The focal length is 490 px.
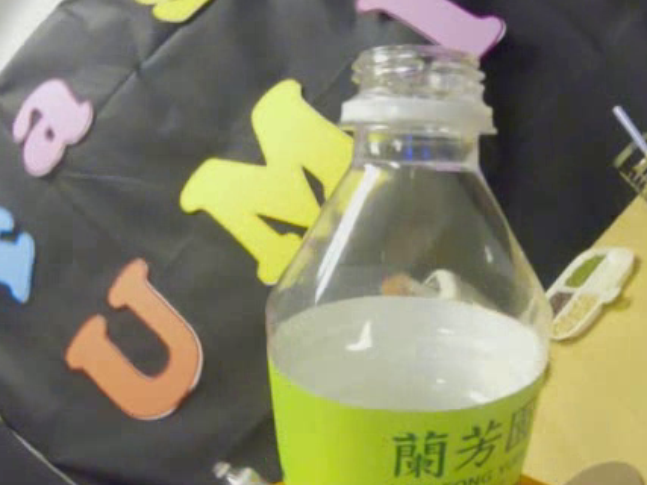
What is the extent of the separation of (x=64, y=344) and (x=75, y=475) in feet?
1.087

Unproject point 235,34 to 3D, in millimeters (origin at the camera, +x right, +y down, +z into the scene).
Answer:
(-191, -481, 890)

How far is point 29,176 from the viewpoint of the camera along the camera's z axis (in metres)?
0.984

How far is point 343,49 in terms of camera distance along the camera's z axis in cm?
86.8

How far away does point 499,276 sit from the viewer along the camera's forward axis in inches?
3.43

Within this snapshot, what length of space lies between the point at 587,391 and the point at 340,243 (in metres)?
0.426

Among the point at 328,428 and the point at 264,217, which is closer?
the point at 328,428

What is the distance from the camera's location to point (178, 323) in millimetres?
911

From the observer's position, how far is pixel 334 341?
0.279 ft

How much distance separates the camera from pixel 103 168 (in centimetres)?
95.3

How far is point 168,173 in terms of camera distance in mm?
935

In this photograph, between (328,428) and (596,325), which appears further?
(596,325)

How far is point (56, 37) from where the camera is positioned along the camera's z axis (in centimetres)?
96.6

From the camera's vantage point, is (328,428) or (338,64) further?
(338,64)

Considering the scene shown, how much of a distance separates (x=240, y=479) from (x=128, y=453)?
1.341 feet

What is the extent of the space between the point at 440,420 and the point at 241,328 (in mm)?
841

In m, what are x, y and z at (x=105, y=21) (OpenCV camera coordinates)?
(-0.529, -0.593, 0.940)

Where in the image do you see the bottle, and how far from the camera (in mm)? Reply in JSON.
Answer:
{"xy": [406, 397], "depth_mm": 78}

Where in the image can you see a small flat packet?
[591,288]
